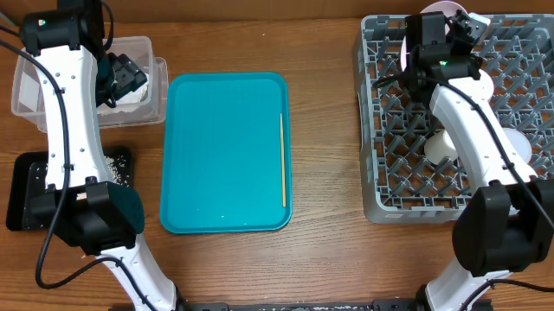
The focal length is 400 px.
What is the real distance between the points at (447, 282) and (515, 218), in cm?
17.0
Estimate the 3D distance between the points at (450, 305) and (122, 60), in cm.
69.3
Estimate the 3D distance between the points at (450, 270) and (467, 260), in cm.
11.3
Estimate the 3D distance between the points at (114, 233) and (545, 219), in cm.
52.1
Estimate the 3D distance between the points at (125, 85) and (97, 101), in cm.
5.3
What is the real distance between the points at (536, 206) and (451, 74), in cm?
20.8
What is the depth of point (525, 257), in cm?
47.4
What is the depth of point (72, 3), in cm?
56.3
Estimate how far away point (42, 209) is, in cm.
44.6
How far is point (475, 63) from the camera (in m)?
0.685
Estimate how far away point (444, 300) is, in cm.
63.1
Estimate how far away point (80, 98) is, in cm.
47.9
